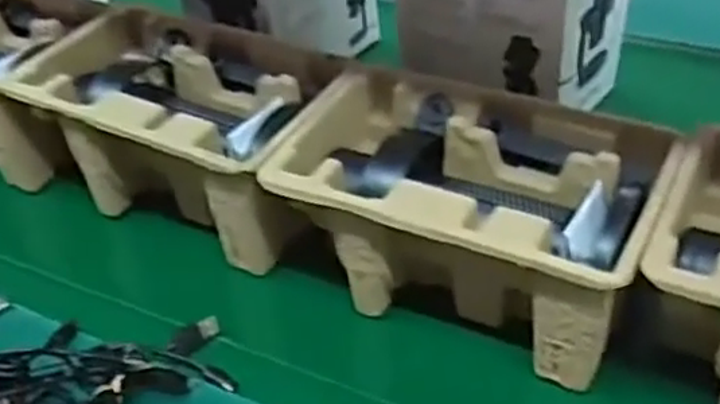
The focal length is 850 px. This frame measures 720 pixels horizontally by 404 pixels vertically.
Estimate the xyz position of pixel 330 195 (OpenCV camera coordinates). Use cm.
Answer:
(-1.7, -0.4, 50.1)

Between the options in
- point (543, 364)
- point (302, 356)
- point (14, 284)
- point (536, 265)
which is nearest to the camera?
point (536, 265)

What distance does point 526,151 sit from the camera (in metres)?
0.552

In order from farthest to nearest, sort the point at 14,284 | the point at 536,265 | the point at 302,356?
the point at 14,284, the point at 302,356, the point at 536,265

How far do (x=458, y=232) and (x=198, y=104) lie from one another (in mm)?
270

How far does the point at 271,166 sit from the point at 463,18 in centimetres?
23.8

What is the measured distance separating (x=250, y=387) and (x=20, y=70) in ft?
0.981

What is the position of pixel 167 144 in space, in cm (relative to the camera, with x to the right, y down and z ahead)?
(-12.3, -3.6, 54.5)

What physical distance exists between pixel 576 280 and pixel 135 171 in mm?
337

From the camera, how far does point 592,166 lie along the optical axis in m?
0.507

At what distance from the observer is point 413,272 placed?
57.3 cm

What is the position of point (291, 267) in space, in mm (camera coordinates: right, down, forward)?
(-49, 47, 609)

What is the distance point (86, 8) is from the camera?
736 mm

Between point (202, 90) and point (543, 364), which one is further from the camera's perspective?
point (202, 90)

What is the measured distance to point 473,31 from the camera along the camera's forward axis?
67.4 cm

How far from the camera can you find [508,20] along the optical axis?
25.89 inches

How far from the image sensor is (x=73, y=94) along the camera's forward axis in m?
0.632

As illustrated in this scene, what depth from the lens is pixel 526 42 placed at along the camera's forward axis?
0.659 m

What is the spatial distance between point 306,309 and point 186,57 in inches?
8.20

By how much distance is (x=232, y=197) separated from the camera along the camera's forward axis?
0.552m

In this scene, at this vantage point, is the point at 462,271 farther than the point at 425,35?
No

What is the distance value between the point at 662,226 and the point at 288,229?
256mm

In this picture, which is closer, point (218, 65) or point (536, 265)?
point (536, 265)
